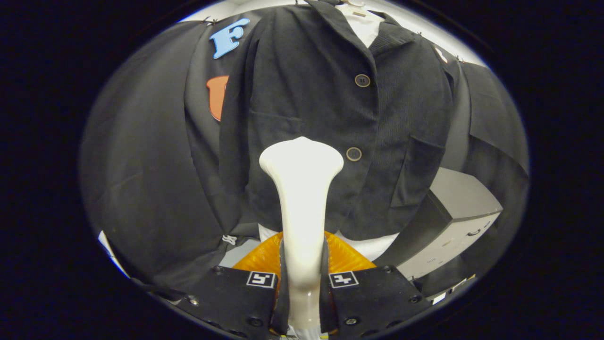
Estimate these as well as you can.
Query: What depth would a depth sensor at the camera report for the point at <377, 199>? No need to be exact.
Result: About 0.24 m.
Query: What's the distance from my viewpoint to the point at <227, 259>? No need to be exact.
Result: About 0.96 m.
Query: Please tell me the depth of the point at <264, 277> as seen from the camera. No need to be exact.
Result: About 0.06 m.
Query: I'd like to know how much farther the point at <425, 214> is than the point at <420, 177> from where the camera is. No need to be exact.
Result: About 0.04 m.
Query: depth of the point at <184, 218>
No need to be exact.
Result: About 0.70 m.
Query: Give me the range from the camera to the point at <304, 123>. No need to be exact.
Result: About 0.19 m.
